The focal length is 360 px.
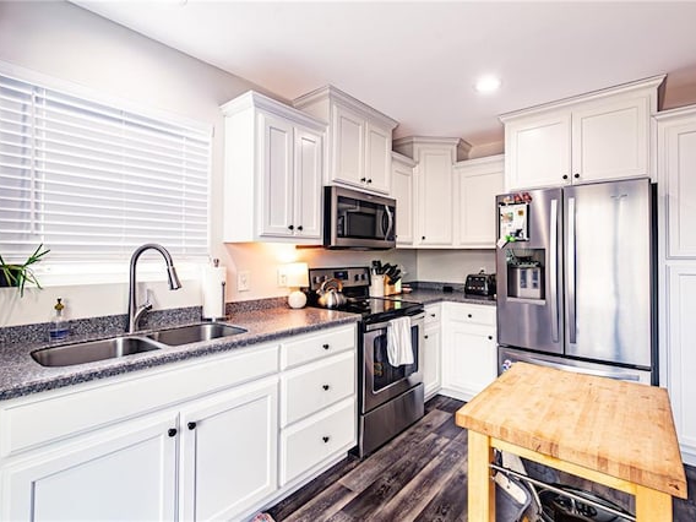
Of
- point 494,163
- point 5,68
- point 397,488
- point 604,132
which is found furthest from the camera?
point 494,163

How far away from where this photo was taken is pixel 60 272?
169 centimetres

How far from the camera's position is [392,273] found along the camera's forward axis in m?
3.42

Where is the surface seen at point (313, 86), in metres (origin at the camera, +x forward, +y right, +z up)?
(2.43, -0.23, 1.18)

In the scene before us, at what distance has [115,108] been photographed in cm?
185

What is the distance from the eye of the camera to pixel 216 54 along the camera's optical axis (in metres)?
2.08

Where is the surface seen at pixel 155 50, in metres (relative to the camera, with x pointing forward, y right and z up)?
(1.97, -1.03, 1.13)

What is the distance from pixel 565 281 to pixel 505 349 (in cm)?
67

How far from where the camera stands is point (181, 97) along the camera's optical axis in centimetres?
209

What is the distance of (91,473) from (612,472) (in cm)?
154

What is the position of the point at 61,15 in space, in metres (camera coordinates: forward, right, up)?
(1.68, -1.29, 1.11)

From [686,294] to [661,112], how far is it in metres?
1.16

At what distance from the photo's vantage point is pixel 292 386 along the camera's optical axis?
1.85 meters

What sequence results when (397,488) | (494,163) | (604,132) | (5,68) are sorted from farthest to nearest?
(494,163) → (604,132) → (397,488) → (5,68)

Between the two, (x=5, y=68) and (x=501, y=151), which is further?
(x=501, y=151)

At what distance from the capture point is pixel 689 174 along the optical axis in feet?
6.88

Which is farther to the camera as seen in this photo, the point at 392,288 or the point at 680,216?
the point at 392,288

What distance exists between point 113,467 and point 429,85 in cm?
258

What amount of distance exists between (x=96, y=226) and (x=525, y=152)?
2.81 metres

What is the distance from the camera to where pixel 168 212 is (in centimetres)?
206

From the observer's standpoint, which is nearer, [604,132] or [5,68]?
[5,68]

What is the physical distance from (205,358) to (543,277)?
2.20m

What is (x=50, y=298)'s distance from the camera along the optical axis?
1642 mm
